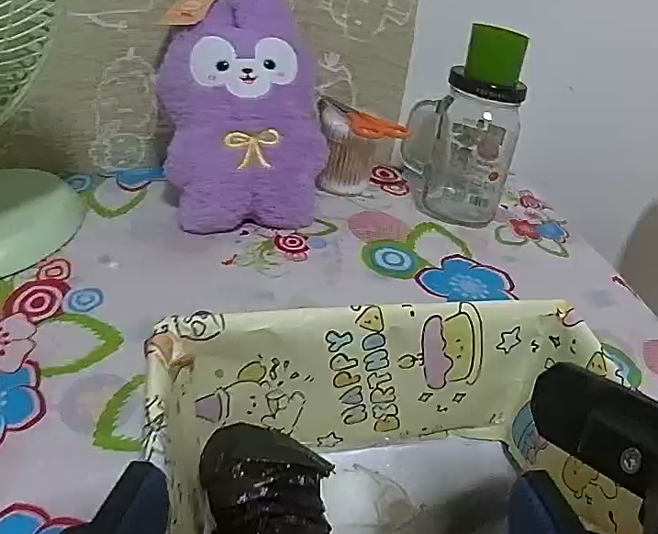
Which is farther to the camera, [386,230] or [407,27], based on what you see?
[407,27]

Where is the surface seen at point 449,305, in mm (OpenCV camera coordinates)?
(53, 17, 246)

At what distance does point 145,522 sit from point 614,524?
7.68 inches

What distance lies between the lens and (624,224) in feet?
2.629

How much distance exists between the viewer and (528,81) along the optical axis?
62.5 centimetres

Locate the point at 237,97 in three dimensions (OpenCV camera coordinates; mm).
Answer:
(-74, -138, 439)

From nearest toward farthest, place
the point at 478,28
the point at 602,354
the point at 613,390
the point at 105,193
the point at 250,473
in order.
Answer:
the point at 613,390 < the point at 250,473 < the point at 602,354 < the point at 478,28 < the point at 105,193

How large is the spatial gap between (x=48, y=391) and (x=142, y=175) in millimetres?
291

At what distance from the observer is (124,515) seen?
3.58 inches

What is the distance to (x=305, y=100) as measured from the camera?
47.1 centimetres

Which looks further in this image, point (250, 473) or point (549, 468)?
point (549, 468)

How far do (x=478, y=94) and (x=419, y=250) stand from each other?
0.147 meters

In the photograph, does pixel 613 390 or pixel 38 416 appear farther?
pixel 38 416

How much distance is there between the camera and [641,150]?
0.727 metres

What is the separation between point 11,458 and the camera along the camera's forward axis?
0.255 metres

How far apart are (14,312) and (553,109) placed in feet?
2.064

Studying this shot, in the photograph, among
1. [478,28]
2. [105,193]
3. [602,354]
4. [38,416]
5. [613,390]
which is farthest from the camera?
[105,193]

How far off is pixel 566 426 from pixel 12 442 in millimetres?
278

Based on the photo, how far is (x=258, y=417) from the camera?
0.806 feet

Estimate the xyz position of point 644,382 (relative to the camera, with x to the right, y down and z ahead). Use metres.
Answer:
(0.237, 0.082, 0.370)

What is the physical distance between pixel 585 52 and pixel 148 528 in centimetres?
70.6

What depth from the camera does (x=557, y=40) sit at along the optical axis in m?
0.602

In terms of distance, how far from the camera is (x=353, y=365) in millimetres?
242
